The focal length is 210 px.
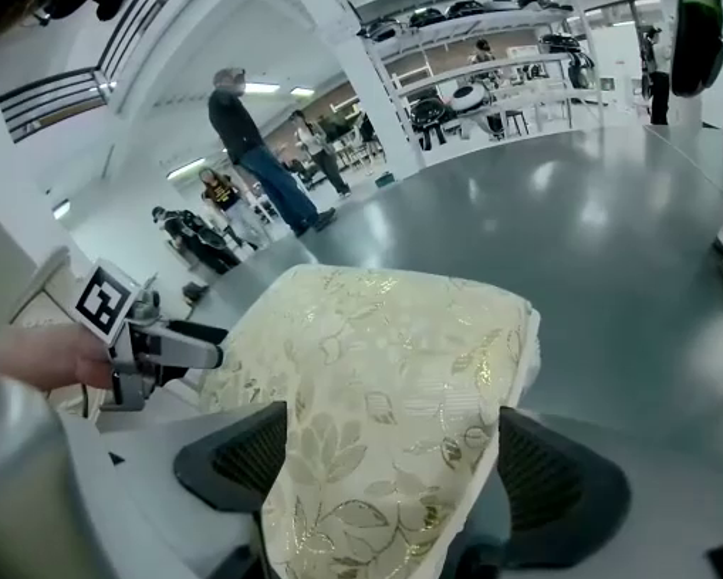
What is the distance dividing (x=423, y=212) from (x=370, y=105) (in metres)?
1.086

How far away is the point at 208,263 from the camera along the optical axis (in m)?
3.286

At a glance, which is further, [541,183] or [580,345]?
[541,183]

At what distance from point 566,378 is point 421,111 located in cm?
210.8

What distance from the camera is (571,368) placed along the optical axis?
324mm

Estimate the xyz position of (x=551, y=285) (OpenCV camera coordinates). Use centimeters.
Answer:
(55.1, -1.6, 48.5)

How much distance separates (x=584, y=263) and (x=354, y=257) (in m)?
1.036

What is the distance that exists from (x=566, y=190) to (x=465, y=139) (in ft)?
3.802

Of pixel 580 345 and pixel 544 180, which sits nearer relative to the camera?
pixel 580 345

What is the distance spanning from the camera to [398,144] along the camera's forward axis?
160.5cm

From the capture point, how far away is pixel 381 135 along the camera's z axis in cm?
157.8

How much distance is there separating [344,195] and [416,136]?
235.1 cm

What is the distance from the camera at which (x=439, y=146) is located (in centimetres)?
160.7

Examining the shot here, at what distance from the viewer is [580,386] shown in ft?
0.949

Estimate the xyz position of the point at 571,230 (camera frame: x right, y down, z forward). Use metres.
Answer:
(0.768, -0.231, 0.565)

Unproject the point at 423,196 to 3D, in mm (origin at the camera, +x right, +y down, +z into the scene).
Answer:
(411, -634, 1347)

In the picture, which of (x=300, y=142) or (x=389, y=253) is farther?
(x=300, y=142)

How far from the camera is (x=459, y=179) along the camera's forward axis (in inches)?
50.81

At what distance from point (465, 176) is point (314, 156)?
2.905 metres

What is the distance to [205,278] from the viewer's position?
3.236 m

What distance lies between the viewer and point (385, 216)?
1.398 m

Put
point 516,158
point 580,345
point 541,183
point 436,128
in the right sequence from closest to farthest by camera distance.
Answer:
point 580,345 < point 541,183 < point 516,158 < point 436,128

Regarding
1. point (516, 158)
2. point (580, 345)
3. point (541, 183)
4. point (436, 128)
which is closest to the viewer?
point (580, 345)
